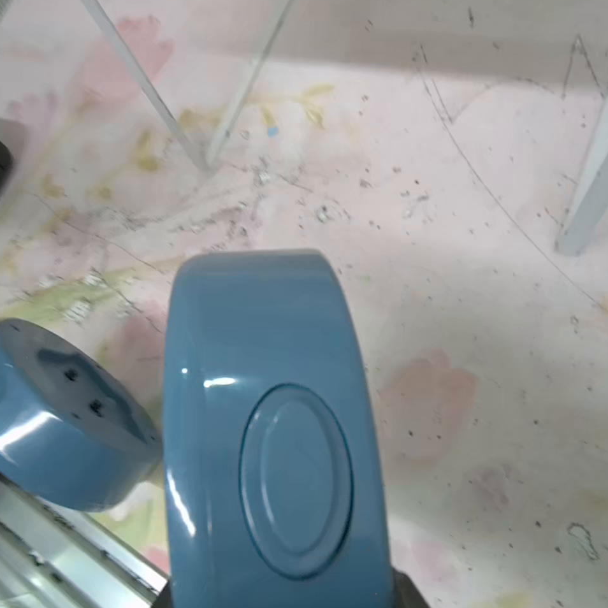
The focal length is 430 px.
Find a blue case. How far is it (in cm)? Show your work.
Pixel: (273, 475)
Edge pixels: (167, 502), (382, 486)
Span in the image = √((382 - 167)² + (502 - 486)²) = 216 px
Actual span ≈ 3.8 cm
Depth = focal length · actual span / span in the image = 430 · 3.8 / 216 = 7.6 cm
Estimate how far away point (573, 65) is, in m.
0.300
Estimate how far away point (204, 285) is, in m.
0.091
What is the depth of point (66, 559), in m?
0.316
